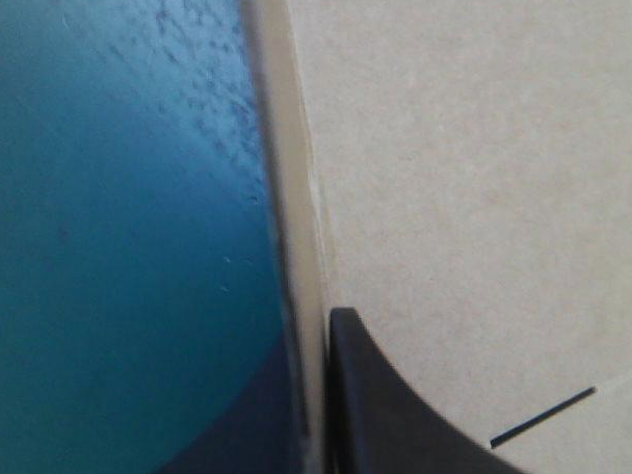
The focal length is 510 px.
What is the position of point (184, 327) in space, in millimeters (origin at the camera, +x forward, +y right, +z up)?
(255, -64, -44)

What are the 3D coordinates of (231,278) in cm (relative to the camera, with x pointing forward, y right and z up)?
(25.3, -4.1, -2.0)

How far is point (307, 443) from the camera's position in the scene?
0.073m

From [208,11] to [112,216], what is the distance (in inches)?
4.30

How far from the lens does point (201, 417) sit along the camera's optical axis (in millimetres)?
258

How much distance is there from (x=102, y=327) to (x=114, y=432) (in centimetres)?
5.2

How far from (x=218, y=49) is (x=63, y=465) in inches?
8.56

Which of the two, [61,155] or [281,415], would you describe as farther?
[61,155]

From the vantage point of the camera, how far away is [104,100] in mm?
247

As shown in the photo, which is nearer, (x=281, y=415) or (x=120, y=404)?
(x=281, y=415)

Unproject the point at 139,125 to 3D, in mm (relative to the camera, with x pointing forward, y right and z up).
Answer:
(248, -85, 54)

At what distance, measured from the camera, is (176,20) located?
0.801 ft

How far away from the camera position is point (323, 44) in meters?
0.241

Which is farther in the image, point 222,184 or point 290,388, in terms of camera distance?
point 222,184

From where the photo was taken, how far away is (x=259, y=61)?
0.245 metres

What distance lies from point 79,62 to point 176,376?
0.159 metres

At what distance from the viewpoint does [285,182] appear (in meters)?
0.250

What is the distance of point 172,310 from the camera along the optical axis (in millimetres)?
254

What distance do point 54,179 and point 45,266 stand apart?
0.043 meters

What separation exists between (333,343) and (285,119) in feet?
0.551

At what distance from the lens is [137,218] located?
25.1cm
